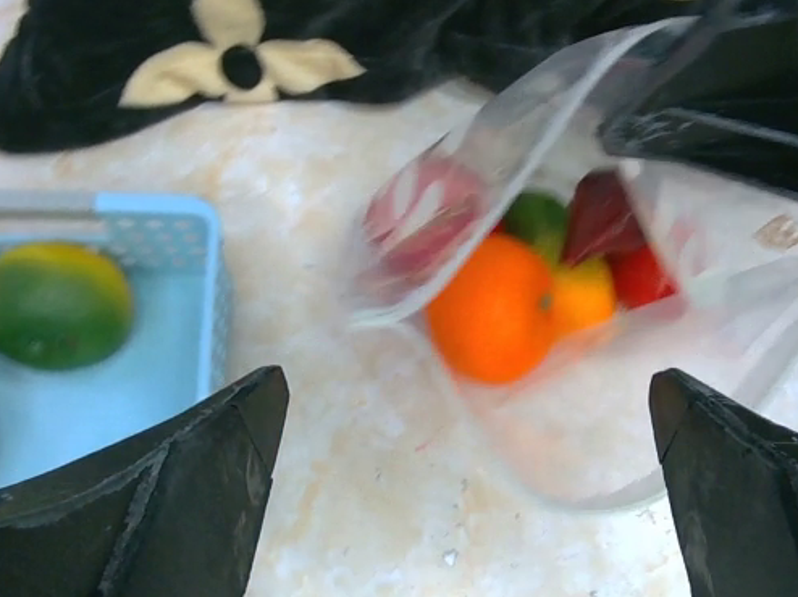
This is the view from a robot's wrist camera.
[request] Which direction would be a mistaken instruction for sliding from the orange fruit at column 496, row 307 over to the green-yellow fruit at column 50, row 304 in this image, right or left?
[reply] right
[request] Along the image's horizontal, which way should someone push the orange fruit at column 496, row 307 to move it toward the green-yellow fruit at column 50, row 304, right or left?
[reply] left
